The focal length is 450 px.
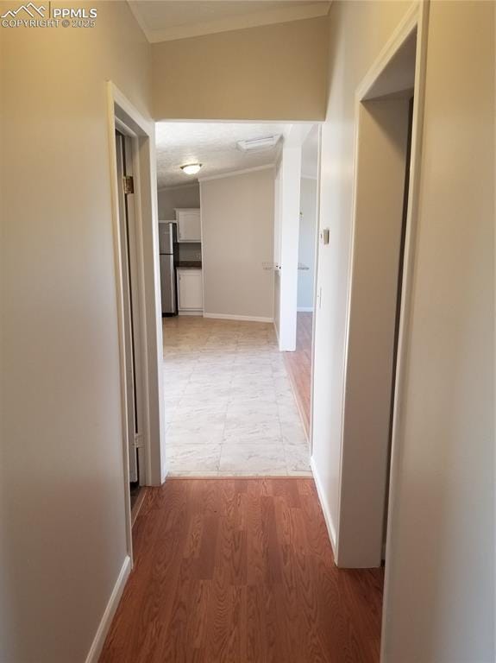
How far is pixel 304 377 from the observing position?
4723 mm

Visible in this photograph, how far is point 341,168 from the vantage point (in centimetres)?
204

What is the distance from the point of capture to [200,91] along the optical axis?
238 centimetres

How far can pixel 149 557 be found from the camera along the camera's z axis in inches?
83.3

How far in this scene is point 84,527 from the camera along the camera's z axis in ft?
4.82

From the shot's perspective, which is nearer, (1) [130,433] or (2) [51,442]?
(2) [51,442]

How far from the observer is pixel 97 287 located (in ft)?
5.05

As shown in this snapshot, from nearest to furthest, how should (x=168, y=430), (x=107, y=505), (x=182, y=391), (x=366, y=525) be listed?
(x=107, y=505) → (x=366, y=525) → (x=168, y=430) → (x=182, y=391)

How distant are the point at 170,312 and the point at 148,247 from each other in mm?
5981

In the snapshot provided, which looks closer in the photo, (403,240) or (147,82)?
(403,240)

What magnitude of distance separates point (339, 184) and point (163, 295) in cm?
653

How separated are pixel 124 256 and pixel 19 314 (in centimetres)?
135

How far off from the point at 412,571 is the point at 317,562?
41.6 inches

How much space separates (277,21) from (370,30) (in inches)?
39.4

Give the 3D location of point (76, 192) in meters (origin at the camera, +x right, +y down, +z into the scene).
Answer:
(-0.52, -0.42, 1.36)

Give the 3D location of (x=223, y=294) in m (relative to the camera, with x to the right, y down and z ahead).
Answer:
(-0.43, -0.65, 7.97)

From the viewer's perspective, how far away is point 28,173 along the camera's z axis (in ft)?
3.54

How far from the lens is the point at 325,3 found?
7.39 ft

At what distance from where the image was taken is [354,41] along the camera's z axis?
70.2 inches

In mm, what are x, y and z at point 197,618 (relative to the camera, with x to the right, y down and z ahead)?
(-199, 1123, 1771)

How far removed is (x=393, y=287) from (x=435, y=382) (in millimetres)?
868

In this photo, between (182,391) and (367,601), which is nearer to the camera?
(367,601)

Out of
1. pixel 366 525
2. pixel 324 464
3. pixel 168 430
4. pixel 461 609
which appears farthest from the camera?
pixel 168 430
